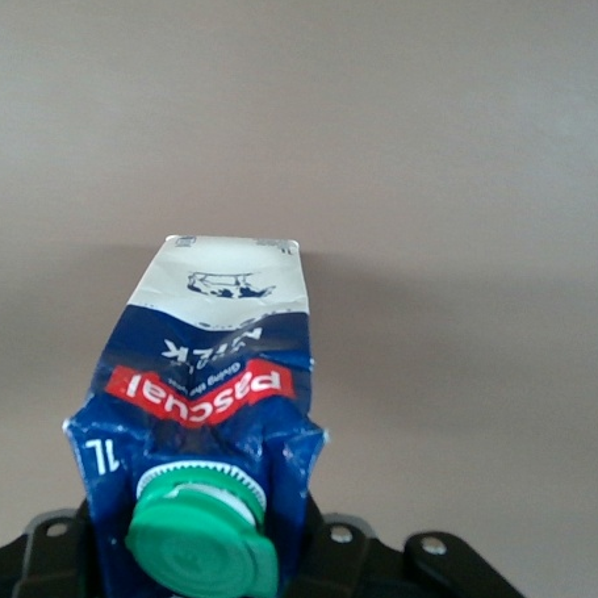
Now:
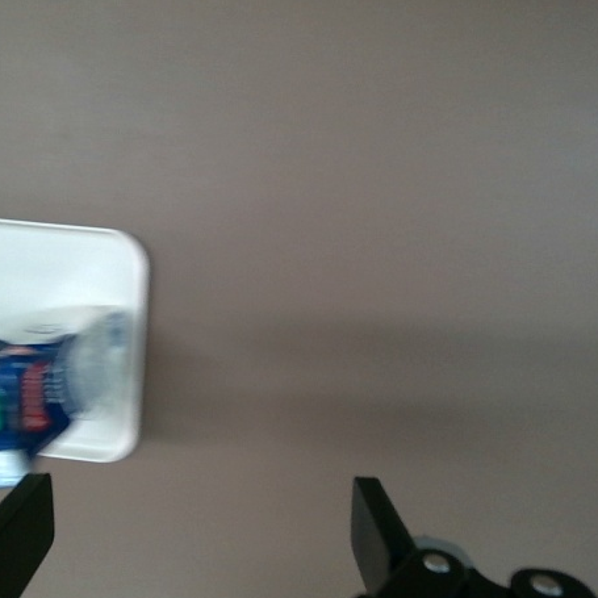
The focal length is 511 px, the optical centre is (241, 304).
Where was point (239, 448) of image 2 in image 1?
[41, 444]
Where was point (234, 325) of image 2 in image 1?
[17, 306]
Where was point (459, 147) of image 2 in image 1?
[257, 86]
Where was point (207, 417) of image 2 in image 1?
out of view
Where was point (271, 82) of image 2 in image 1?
[24, 9]
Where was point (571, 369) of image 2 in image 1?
[403, 342]
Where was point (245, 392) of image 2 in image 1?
[39, 381]
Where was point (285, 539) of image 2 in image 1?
hidden
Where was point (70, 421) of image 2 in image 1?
out of view
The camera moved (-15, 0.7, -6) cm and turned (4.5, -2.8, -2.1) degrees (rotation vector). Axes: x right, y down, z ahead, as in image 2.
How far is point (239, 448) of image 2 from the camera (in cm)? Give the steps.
In image 1: (41, 444)
Lens distortion: small
With the camera's turn undone = (41, 444) rotated by (-4.5, 2.8, 2.1) degrees = (59, 478)
Parallax in x = 59 − 239 = -180 px
Pixels from centre = 59 − 241 = -182 px
Depth = (focal length × move right − pixels from centre × move ahead) ÷ parallax = (511 × (-15) − (-182) × (-6)) ÷ (-180) = (-7665 − 1092) ÷ (-180) = -8757 ÷ (-180) = 48.6 cm
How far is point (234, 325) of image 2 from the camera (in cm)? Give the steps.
In image 1: (17, 306)
Lens distortion: small
With the camera's turn undone = (17, 306) rotated by (-4.5, 2.8, 2.1) degrees = (45, 338)
Parallax in x = 45 − 234 = -189 px
Pixels from centre = 45 − 241 = -196 px
Depth = (focal length × move right − pixels from centre × move ahead) ÷ parallax = (511 × (-15) − (-196) × (-6)) ÷ (-189) = (-7665 − 1176) ÷ (-189) = -8841 ÷ (-189) = 46.8 cm
